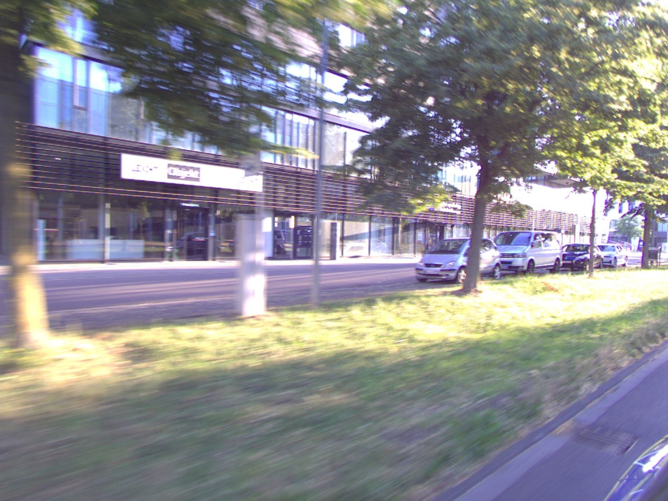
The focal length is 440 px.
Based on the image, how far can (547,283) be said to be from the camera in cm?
1415

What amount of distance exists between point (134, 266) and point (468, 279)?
40.1 feet

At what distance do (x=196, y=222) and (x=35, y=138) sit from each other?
289 inches

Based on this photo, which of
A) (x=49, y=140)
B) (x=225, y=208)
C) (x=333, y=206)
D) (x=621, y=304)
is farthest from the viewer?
(x=333, y=206)

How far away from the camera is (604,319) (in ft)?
26.4

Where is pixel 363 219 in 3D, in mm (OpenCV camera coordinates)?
(1924, -1995, 29483)

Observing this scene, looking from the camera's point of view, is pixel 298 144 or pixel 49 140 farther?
pixel 49 140

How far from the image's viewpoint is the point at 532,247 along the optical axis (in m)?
18.9

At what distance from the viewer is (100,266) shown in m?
15.9

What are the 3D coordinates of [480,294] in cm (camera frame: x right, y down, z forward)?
(365, 105, 1142)

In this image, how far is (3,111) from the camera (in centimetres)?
434

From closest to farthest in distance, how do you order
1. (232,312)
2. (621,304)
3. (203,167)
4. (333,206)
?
(232,312)
(621,304)
(203,167)
(333,206)

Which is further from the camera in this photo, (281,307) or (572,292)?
(572,292)

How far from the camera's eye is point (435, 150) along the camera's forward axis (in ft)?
35.4

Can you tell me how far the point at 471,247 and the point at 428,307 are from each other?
3157mm

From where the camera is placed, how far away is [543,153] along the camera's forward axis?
11.3 m

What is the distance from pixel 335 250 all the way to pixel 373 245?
473cm

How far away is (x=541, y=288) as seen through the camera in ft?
42.9

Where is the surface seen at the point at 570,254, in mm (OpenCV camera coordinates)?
(12416, 194, 24383)

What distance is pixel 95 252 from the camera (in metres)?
18.4

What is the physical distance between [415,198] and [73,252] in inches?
597

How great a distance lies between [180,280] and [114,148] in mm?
7798

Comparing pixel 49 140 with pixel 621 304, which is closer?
pixel 621 304
